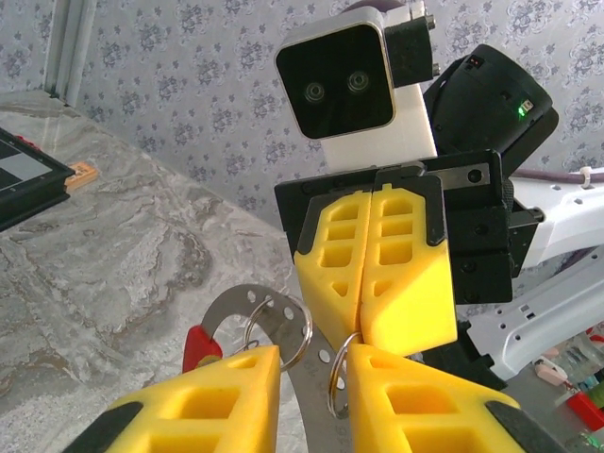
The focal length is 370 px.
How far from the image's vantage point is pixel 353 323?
10.1 centimetres

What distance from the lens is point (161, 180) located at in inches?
24.40

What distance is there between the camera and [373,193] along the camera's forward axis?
14.5 cm

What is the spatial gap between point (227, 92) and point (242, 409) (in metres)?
0.68

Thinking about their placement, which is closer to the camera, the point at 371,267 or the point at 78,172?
the point at 371,267

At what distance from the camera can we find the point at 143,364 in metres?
0.37

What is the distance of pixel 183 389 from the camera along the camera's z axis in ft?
0.23

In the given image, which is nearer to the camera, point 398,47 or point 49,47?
point 398,47

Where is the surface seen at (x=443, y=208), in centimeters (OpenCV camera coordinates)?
(4.7, -0.6, 12.6)

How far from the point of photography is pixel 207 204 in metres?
0.64

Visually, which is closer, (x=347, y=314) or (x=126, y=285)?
(x=347, y=314)

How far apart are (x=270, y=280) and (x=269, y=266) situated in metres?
0.03

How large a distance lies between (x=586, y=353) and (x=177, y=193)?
0.86m

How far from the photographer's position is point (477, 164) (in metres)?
0.16

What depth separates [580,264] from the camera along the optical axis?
388mm

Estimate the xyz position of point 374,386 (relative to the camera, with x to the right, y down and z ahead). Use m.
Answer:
(0.013, 0.030, 0.069)

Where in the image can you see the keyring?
(308, 338)

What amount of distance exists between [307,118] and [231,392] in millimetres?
120
